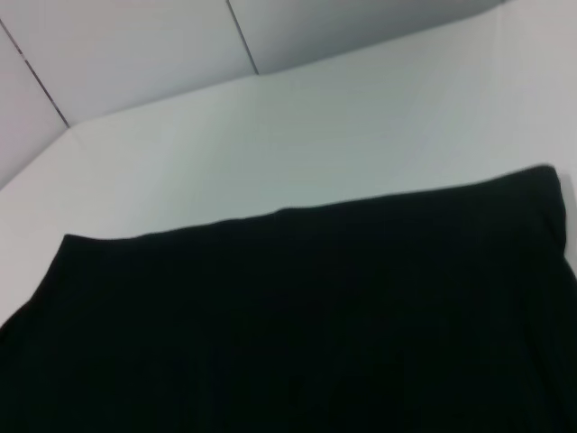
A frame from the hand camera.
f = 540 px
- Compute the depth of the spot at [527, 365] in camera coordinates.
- 29.7 centimetres
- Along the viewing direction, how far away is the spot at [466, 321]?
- 33.6 centimetres
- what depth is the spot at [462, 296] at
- 35.3 centimetres
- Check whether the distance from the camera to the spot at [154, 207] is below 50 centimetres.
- no
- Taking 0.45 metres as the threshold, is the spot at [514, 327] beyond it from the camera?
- no
